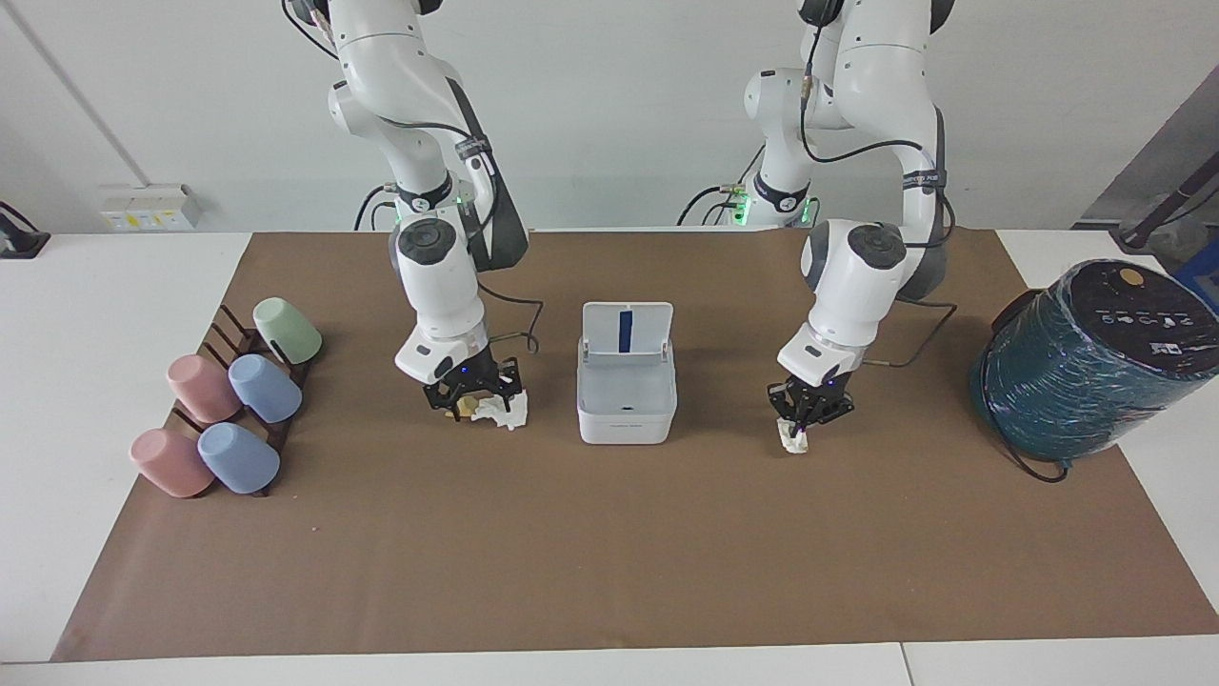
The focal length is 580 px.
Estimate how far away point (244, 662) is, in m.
0.766
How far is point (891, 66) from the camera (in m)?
0.727
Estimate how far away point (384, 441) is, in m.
0.949
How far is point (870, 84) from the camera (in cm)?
73.6
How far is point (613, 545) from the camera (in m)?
0.862
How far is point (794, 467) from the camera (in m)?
0.940
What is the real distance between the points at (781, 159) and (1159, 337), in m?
0.697
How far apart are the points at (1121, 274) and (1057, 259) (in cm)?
45.5
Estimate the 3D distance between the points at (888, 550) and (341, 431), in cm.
87.2
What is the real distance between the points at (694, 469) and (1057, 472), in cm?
58.7
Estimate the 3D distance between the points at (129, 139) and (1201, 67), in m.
3.126
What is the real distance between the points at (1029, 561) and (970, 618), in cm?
14.0
